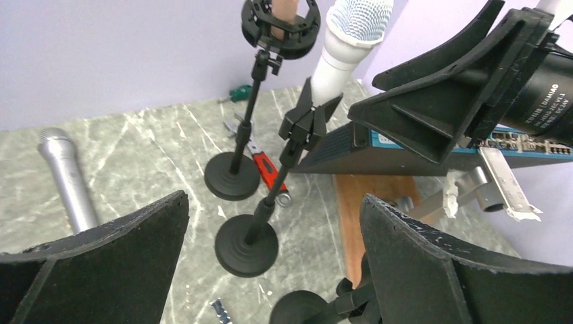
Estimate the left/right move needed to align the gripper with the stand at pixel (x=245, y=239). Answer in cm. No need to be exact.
Close to 6 centimetres left.
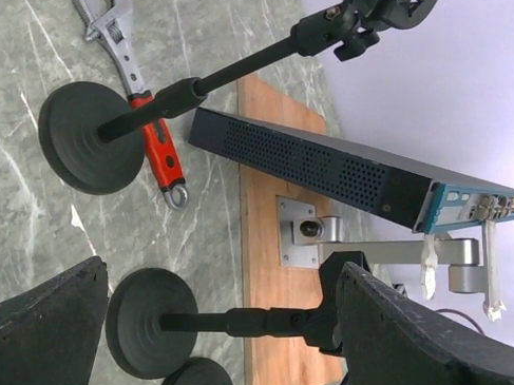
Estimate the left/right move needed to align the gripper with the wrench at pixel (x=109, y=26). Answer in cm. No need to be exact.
Close to 13 centimetres left.
